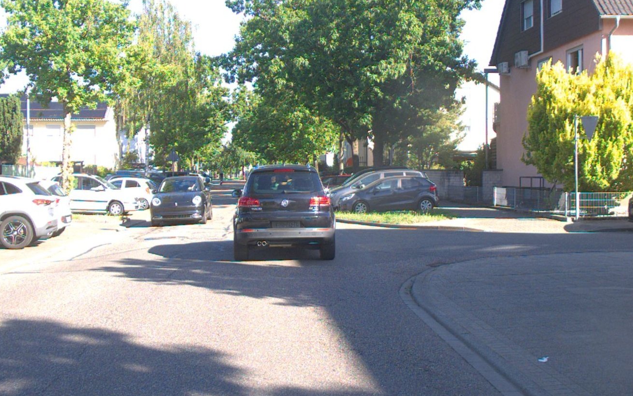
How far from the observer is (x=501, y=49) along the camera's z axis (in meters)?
38.7

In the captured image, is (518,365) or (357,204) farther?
(357,204)

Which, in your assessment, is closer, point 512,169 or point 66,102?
point 66,102

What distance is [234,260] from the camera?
1388cm

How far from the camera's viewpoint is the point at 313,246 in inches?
538

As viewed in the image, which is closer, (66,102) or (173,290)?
(173,290)

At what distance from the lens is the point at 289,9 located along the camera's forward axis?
37090 mm

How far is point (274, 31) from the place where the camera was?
39984 millimetres

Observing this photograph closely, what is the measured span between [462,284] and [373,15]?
3079 cm

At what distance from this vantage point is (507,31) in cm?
3795

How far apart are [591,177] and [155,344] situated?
62.7ft

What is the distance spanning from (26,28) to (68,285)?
1833 centimetres

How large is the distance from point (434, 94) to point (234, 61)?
11.3m

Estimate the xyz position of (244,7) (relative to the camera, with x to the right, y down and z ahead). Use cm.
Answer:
(-374, -938, 3992)

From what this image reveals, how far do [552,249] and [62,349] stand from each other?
1146 centimetres

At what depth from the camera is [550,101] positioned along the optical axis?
83.2ft

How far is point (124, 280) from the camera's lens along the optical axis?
11.3 metres

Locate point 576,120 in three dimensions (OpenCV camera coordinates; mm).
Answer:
(7824, -2212, 23602)

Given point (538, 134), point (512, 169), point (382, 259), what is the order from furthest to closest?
1. point (512, 169)
2. point (538, 134)
3. point (382, 259)

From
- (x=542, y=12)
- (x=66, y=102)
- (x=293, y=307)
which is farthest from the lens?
(x=542, y=12)

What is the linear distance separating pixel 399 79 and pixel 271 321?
1091 inches

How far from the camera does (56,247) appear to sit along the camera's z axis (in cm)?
1779

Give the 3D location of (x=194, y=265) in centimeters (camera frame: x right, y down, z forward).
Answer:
(-209, 109, 1324)
